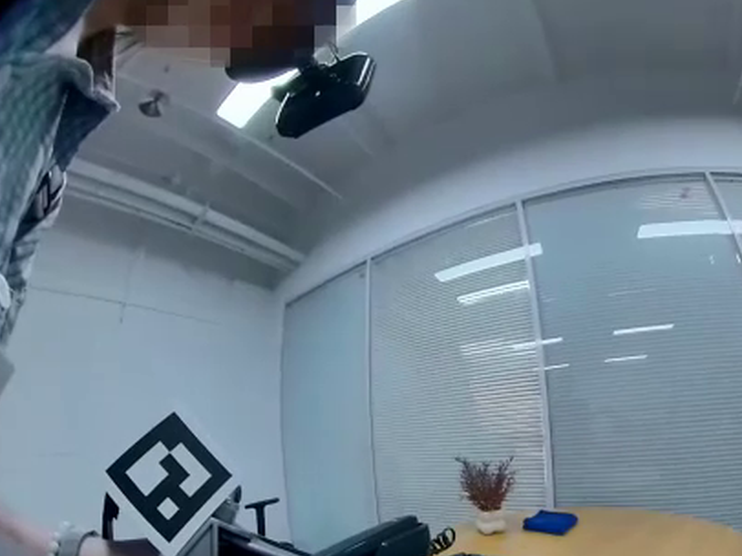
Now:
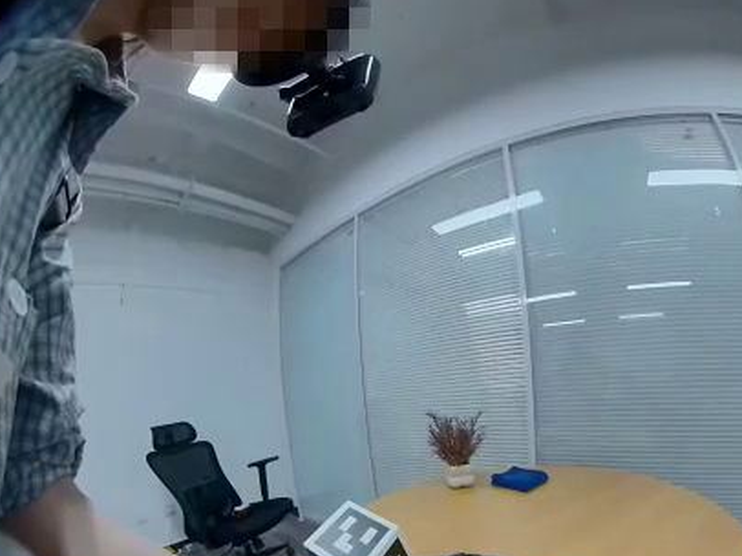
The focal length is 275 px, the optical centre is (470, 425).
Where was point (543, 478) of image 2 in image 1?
[573, 520]
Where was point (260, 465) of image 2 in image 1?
[258, 507]
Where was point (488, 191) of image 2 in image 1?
[497, 242]
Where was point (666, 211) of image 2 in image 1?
[665, 263]
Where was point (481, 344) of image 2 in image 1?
[496, 388]
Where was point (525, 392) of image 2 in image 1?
[537, 432]
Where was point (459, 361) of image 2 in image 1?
[473, 404]
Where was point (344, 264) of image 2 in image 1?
[353, 305]
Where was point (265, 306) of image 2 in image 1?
[266, 342]
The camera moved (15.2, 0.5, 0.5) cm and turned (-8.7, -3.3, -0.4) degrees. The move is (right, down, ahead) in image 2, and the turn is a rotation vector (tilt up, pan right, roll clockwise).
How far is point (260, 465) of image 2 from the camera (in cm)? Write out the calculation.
Match in image 1: (258, 507)
Lens distortion: too large to triangulate
Depth ≈ 151.7 cm
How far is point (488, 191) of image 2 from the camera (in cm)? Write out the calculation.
Match in image 1: (497, 242)
Lens distortion: too large to triangulate
Depth ≈ 113.3 cm
